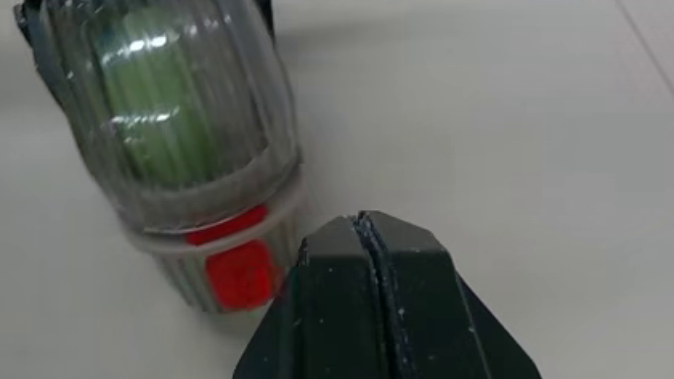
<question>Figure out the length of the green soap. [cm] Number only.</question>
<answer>4.0</answer>
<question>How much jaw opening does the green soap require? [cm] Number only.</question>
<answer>1.9</answer>
